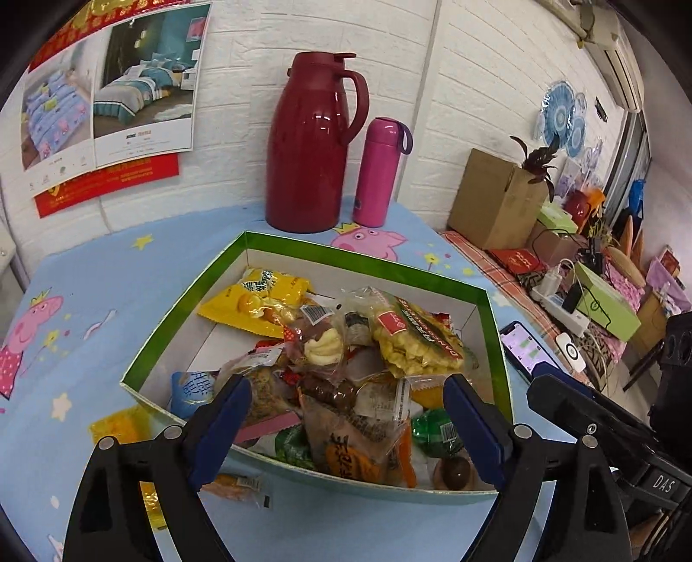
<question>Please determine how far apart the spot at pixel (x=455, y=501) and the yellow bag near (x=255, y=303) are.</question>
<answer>0.231 m</answer>
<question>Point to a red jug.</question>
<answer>(x=312, y=147)</answer>
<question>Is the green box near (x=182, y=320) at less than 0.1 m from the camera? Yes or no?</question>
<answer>no</answer>
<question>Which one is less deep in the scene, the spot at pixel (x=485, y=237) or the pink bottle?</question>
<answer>the pink bottle</answer>
